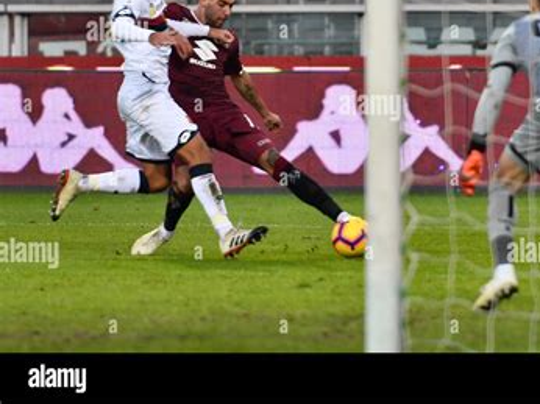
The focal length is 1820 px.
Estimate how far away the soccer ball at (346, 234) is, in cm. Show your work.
Edges: (350, 216), (350, 257)
Physical span ≈ 24.8 cm
Span in pixels = 257 - 216 = 41 px
Depth = focal length * physical span / span in pixels = 1820 * 24.8 / 41 = 1100.9 cm
